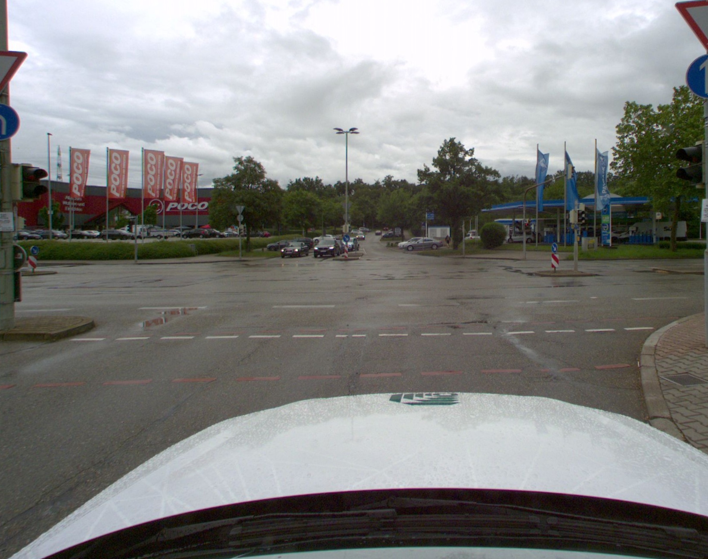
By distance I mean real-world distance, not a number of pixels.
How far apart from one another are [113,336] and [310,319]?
3.25m

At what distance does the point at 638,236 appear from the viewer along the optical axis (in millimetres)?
42929

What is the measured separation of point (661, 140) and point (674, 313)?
26.6 metres

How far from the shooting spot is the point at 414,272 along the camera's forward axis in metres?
19.7

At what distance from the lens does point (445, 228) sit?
253 feet

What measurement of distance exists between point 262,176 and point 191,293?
1168 inches

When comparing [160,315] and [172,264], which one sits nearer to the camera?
[160,315]

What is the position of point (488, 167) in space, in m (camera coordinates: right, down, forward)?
(13.29, -10.84, 38.73)

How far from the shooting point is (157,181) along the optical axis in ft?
124

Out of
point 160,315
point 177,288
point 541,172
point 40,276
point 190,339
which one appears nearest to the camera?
point 190,339

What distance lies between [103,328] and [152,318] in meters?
1.07

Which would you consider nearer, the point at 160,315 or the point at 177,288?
the point at 160,315

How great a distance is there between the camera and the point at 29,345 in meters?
7.48

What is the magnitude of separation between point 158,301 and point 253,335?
568 cm

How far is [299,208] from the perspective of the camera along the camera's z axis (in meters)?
64.3

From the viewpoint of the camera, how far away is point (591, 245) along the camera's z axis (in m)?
30.1

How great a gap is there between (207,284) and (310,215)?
49.4 meters

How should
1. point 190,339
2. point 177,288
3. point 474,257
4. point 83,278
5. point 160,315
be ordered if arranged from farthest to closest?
point 474,257 > point 83,278 > point 177,288 > point 160,315 > point 190,339

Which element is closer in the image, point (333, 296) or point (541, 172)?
point (333, 296)

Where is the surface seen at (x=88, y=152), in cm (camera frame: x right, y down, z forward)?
(-2184, -1064, 3791)

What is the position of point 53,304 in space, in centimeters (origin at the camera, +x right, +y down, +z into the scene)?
(-751, 54, 1211)

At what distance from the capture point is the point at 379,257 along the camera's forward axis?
3554 cm

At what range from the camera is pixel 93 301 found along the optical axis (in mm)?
12388
